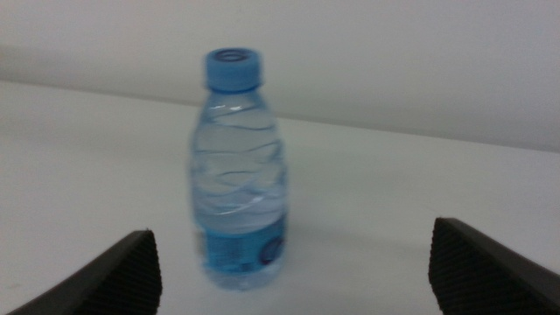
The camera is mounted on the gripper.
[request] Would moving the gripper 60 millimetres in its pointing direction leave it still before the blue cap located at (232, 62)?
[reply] Yes.
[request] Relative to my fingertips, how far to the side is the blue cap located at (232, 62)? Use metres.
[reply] Just about 0.034 metres left.
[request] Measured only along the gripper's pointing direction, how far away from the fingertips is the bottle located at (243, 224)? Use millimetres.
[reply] Looks like 119 millimetres.
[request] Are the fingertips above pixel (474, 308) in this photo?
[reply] Yes.
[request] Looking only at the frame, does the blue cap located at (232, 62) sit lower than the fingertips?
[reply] No.
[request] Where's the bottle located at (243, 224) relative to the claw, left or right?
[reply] I'm going with left.
